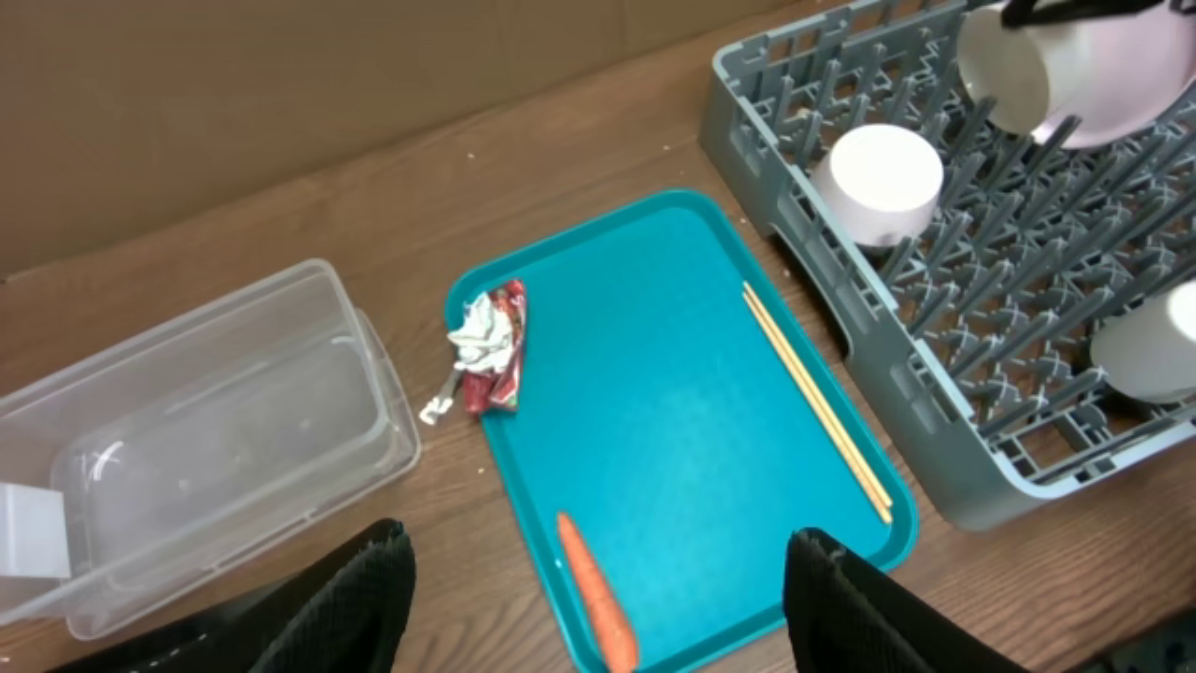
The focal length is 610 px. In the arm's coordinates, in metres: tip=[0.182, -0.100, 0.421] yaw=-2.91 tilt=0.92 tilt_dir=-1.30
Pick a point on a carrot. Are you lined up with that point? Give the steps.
Carrot: pixel (608, 619)
Spot straight below the gripper: (622, 621)
Offset right in the picture ≈ -0.010 m
Offset up in the picture ≈ 0.001 m
Picture right, in the arm's axes = (cos(yaw), sin(yaw)) = (cos(-2.91), sin(-2.91)) = (-0.973, -0.230)
Picture up, in the arm's axes = (-sin(yaw), cos(yaw)) = (0.230, -0.973)
Move = offset right · picture right + offset up · picture up = -0.010 · (-0.973, -0.230) + 0.001 · (0.230, -0.973) = (0.010, 0.001) m
New position = tip + move = (0.182, -0.100) + (0.010, 0.001) = (0.192, -0.099) m
Length of the move = √(0.010² + 0.001²) = 0.010 m
Lined up (within 0.02 m)? 0.010 < 0.02, so yes
